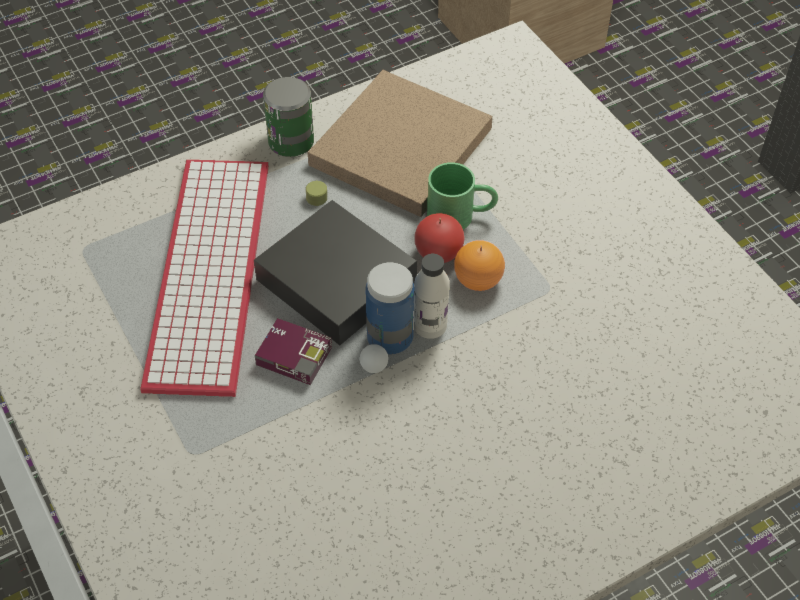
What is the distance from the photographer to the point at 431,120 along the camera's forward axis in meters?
1.999

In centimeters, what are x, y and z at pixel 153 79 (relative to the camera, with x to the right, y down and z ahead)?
(-68.2, -61.0, 345.4)

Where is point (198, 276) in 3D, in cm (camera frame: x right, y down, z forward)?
(-29.4, -3.4, 182.0)

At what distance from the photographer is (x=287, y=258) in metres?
1.802

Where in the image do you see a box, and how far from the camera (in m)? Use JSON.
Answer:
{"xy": [328, 269], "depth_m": 1.790}

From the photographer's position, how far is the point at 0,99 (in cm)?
340.3

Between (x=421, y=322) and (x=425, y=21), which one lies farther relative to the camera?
(x=425, y=21)

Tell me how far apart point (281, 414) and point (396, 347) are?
18.5 cm

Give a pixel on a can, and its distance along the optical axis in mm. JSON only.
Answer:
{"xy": [288, 116], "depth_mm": 1916}

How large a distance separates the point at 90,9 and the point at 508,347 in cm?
232.9

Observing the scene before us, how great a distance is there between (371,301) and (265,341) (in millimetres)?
173

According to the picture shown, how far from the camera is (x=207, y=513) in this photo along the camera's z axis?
1.606 m

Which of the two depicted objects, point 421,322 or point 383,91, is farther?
point 383,91

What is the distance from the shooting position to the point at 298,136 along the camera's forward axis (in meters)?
1.955

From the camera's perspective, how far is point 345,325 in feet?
5.721

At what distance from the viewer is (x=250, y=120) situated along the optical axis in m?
3.358

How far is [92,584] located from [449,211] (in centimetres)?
73.3

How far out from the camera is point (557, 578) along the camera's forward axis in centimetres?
155.4

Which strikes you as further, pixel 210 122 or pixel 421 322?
pixel 210 122
